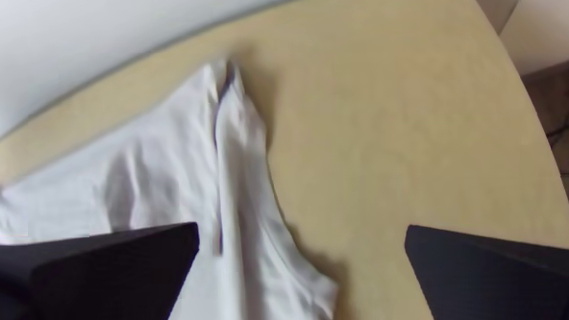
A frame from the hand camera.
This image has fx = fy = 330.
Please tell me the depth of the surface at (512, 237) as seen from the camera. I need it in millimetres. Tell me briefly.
Maybe 269 mm.
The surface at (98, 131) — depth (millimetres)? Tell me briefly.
Maybe 405 mm.
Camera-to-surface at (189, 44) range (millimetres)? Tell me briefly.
I'd estimate 402 mm.
